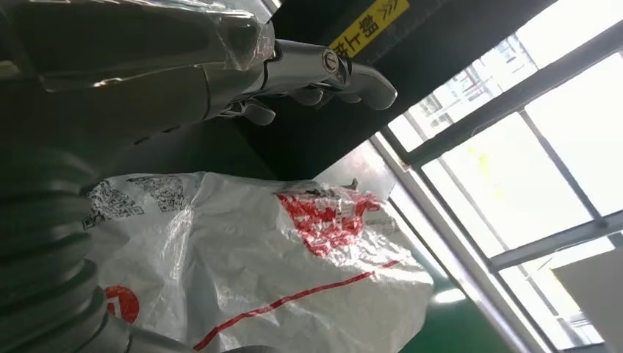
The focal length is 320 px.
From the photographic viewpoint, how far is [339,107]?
27.0cm

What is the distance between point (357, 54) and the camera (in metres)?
0.247
